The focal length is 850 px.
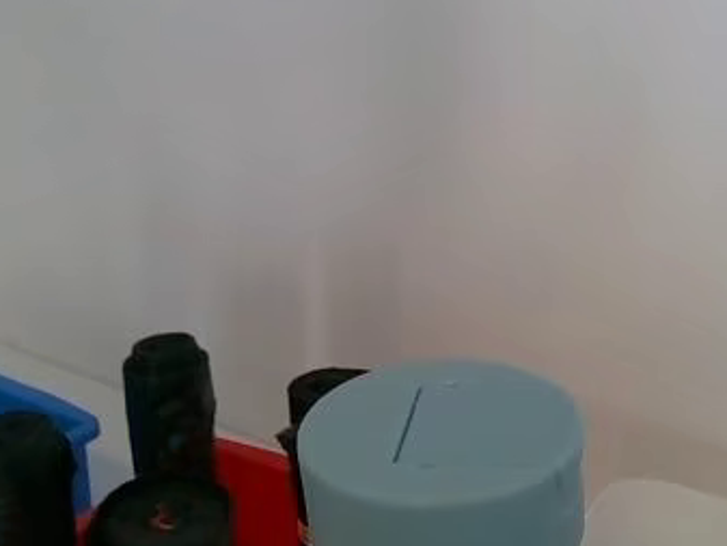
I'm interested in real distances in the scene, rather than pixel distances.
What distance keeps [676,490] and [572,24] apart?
0.770 feet

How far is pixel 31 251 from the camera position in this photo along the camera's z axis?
700 millimetres

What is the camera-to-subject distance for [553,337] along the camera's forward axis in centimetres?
48.1

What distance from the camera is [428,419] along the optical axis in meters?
0.134

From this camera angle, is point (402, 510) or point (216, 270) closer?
point (402, 510)

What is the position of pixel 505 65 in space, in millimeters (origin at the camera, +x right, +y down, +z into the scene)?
(75, -108, 452)

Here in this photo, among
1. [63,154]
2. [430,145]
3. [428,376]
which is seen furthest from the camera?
[63,154]

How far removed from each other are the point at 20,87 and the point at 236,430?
294 millimetres

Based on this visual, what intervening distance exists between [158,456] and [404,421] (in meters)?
0.302

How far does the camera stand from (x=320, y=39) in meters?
0.507

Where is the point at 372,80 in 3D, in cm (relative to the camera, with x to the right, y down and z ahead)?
(0.6, -10.9, 49.7)

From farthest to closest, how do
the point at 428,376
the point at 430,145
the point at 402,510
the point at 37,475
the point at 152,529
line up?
1. the point at 430,145
2. the point at 37,475
3. the point at 152,529
4. the point at 428,376
5. the point at 402,510

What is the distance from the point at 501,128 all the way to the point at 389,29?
8.4cm

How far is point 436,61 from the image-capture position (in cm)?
47.2

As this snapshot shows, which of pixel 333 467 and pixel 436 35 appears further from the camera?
pixel 436 35

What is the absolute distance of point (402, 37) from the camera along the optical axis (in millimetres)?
479

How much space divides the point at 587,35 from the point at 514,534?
356mm

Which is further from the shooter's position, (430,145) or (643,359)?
(430,145)

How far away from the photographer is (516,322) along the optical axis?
0.491 metres

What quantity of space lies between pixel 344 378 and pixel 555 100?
0.605ft

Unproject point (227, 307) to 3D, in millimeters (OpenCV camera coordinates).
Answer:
(-94, 25, 608)

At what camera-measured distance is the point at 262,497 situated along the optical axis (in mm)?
485

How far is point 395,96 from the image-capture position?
0.491 metres
